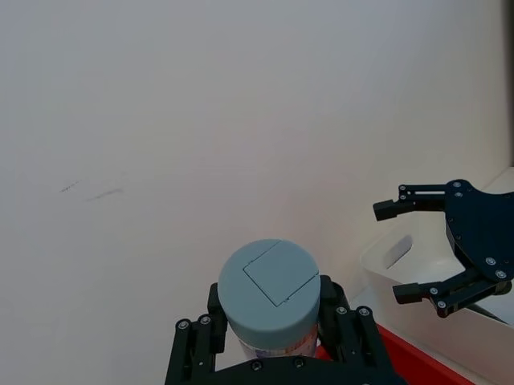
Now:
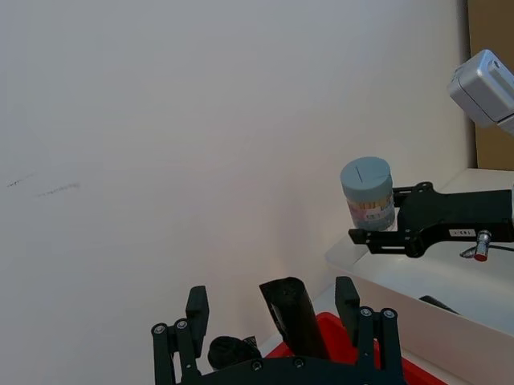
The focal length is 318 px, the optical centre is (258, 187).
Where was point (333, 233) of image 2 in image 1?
[368, 236]
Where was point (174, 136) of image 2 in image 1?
[212, 141]
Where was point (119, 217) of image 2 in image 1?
[160, 220]
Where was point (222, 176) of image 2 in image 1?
[258, 179]
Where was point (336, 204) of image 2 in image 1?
[372, 205]
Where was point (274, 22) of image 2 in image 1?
[309, 24]
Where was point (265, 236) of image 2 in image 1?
[300, 238]
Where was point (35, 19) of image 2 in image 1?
[85, 33]
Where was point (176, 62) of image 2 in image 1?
[214, 68]
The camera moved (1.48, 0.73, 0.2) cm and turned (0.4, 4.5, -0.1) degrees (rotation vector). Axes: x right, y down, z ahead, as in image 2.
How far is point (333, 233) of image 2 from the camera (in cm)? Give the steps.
Same point in image 1: (368, 236)
Lens distortion: small
With the camera's turn undone = (368, 236) rotated by (-0.4, -4.5, 0.1) degrees = (341, 237)
Parallax in x = 341 - 333 = 8 px, too small to triangulate
Depth by eye: about 58.1 cm
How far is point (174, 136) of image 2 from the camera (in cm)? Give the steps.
Same point in image 1: (212, 141)
Lens distortion: small
With the camera's turn undone = (212, 141) rotated by (-0.4, -4.5, 0.1) degrees = (186, 143)
Parallax in x = 186 - 174 = 12 px
Pixels from centre = 186 - 258 = -72 px
Depth = (focal length * move right - pixels from centre * move ahead) / parallax = (318 * 1.48 - (-72) * 0.2) / 12 = (470.64 - (-14.4)) / 12 = 485.04 / 12 = 40.4 cm
